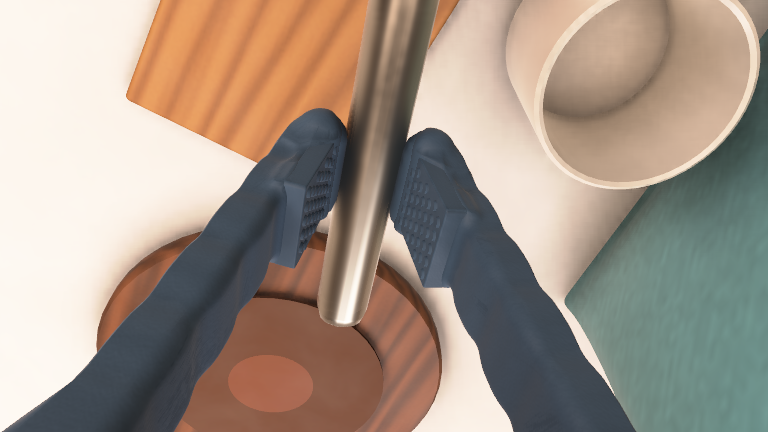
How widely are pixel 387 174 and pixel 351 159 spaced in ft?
0.037

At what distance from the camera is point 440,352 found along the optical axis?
0.379 m

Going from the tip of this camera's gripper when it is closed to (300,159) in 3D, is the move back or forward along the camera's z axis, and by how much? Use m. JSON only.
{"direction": "back", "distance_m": 0.031}

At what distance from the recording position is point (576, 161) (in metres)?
0.252

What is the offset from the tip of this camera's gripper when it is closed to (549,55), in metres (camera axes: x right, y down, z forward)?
(0.067, -0.045, 0.038)

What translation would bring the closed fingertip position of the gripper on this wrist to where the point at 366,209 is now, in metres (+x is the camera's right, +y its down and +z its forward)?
(-0.001, 0.013, -0.004)

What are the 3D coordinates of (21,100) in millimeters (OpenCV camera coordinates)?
(-188, -60, 296)

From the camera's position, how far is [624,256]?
0.320m

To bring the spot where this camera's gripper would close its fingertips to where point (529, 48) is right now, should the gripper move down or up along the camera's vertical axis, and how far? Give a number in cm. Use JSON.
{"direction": "up", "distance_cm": 5.5}

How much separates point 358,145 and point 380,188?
1.5 centimetres

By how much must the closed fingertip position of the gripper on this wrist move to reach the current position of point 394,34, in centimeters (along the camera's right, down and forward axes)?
(0.7, -3.1, -3.2)

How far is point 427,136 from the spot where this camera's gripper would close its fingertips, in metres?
0.024

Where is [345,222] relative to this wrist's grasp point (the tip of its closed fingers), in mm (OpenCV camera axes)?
(-7, 17, -1)

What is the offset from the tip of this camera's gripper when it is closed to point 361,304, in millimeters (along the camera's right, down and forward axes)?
(-3, 45, 19)

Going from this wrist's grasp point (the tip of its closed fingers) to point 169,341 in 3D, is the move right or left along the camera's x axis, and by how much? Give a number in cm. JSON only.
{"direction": "left", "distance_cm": 3.0}

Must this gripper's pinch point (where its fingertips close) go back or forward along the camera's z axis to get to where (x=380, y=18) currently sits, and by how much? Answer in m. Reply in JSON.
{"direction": "back", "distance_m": 0.033}

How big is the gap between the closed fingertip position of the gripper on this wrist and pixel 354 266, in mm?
33

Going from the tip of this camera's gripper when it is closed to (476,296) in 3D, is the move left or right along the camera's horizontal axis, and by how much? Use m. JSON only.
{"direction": "right", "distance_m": 0.026}

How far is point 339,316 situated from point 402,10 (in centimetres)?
10.3

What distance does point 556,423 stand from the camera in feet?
0.321
